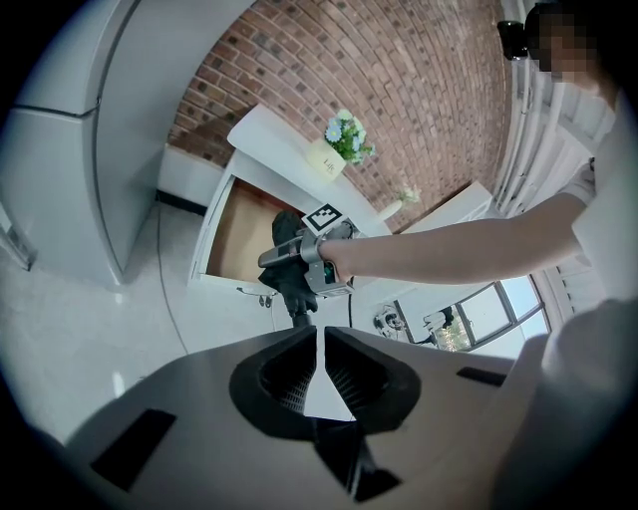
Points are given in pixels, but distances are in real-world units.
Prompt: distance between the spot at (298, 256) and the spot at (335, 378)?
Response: 19.6 centimeters

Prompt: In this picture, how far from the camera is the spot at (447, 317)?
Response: 204.4 centimeters

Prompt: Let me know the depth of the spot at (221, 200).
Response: 29.2 centimeters

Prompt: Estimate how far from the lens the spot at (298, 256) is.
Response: 26.0 centimeters

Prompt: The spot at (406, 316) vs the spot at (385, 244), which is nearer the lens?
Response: the spot at (385, 244)

